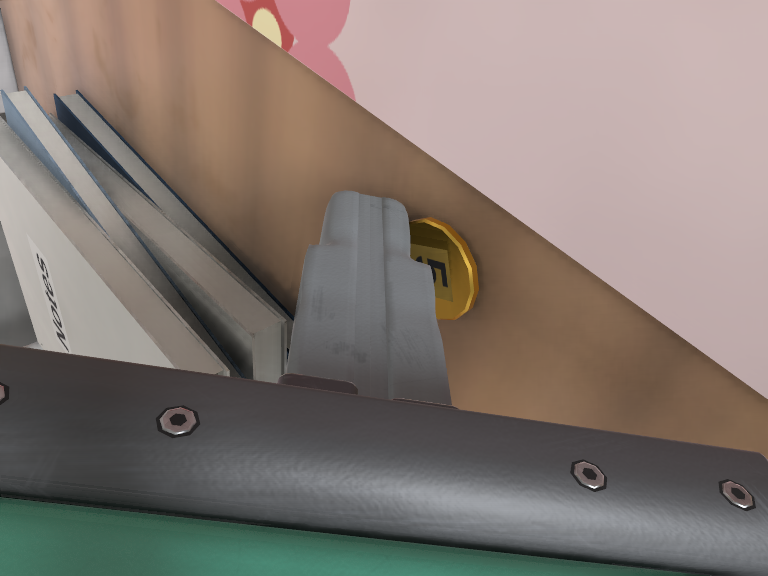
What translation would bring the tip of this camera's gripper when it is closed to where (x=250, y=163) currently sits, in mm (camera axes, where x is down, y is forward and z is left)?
(-27, 49, 41)

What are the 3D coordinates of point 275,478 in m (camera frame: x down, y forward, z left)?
(0.021, 0.067, 0.012)

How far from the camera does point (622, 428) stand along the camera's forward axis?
0.135 m

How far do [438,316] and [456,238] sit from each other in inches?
0.96

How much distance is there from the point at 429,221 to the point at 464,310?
0.95 inches

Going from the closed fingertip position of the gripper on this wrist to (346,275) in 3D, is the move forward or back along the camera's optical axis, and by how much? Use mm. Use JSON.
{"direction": "back", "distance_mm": 40}

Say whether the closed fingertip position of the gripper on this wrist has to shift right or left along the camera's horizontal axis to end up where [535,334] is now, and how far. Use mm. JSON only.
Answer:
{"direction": "right", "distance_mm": 41}

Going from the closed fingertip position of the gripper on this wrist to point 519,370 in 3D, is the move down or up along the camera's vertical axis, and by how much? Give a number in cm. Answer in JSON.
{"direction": "down", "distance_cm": 3.7}

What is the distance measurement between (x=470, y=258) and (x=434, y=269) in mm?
12

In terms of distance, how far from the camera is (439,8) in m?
0.129

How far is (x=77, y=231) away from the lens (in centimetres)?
24.2

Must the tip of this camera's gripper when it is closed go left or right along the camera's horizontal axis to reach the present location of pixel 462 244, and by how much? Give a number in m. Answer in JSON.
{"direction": "right", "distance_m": 0.025}

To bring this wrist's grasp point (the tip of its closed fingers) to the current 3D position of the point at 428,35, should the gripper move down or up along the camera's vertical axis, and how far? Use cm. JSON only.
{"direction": "up", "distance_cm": 3.9}

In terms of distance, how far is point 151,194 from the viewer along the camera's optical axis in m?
0.268

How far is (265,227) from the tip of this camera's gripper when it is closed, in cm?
6.9

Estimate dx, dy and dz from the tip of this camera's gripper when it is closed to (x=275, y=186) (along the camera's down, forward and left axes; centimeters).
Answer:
(-1.8, 4.2, 3.1)

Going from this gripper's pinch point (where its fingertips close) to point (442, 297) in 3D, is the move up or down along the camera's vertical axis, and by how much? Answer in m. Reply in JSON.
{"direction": "down", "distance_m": 0.019}

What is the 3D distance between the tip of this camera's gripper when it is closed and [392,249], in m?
0.029

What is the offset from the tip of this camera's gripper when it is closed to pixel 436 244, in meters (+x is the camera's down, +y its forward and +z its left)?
(0.005, -0.010, -0.019)

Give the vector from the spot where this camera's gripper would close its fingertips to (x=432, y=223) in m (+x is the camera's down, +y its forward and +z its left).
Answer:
(0.000, -0.011, -0.018)
